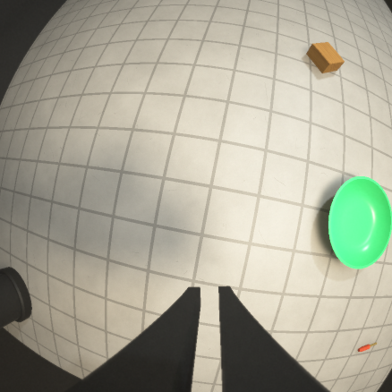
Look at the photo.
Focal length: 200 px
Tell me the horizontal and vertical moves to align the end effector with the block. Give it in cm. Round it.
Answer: right: 14, then up: 24
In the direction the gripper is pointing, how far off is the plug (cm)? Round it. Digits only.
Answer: 8
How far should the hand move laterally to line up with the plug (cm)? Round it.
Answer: right: 23
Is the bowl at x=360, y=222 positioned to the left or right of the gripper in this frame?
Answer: right
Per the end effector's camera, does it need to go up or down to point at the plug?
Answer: down
